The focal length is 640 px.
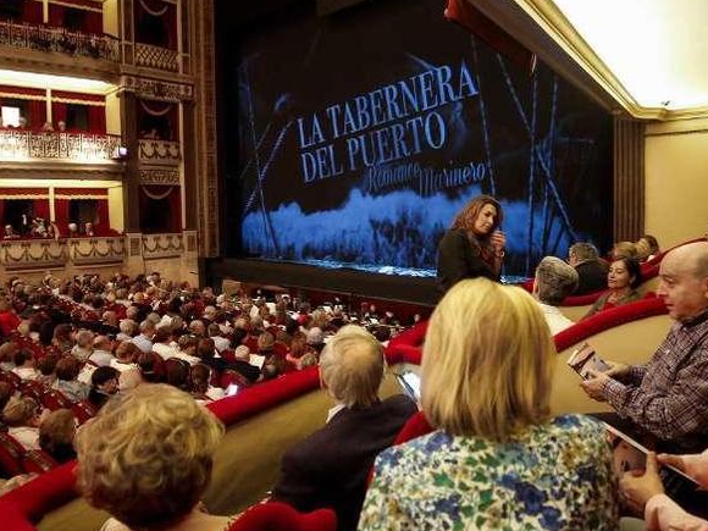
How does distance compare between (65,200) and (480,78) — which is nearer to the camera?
(480,78)

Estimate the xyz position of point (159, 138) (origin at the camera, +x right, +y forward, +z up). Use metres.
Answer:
(-4.64, 15.01, 3.02)

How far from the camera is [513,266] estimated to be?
1028cm

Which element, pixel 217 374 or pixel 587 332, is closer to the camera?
pixel 587 332

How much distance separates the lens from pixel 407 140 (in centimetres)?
1179

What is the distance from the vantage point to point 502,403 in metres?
0.96

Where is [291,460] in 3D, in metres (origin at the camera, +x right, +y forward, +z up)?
(-0.16, 1.59, -0.48)

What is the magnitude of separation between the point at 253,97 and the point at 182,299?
8.74m

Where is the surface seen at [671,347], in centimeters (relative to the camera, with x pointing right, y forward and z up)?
(85, 178, -22)

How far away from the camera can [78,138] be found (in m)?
13.6

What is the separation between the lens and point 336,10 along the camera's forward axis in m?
12.8

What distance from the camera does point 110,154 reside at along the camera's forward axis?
1401 centimetres

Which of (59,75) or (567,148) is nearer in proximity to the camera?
(567,148)

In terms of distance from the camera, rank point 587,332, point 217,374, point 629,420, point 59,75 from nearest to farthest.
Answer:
point 629,420, point 587,332, point 217,374, point 59,75

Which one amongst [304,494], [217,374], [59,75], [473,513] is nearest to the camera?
[473,513]

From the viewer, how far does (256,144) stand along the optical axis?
15.5 m

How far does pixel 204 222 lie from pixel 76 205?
3.02m

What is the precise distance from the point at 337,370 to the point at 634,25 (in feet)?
12.0

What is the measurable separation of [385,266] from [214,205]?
18.0ft

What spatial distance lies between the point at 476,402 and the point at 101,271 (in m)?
14.0

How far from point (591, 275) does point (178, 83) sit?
42.9ft

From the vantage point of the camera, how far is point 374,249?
1272 cm

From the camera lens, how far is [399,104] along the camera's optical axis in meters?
12.0
